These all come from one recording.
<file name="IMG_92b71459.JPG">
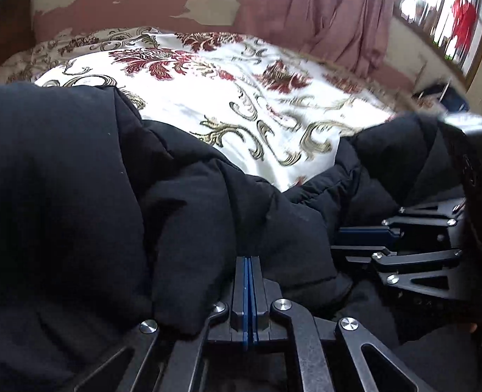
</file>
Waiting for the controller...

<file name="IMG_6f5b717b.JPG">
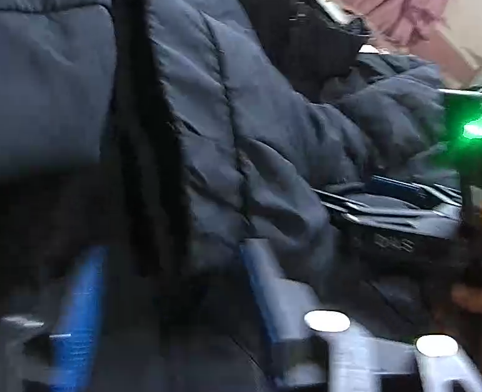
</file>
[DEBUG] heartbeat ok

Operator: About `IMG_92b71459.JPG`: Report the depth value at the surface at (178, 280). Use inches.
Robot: 3.0
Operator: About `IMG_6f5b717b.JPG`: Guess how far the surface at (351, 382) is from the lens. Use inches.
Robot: 2.4
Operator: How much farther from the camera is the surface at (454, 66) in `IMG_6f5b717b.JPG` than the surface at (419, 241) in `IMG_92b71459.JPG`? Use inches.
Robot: 45.8
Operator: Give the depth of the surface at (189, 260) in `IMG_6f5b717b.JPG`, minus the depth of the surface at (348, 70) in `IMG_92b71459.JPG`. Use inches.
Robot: -24.2
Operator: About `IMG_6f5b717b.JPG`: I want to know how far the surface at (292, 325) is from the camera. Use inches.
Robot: 3.0
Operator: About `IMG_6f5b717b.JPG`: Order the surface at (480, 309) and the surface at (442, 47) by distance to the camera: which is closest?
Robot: surface at (480, 309)
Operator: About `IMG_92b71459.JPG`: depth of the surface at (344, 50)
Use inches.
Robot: 27.1
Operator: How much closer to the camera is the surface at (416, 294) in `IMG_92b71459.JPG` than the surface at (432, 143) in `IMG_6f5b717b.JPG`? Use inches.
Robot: 11.9
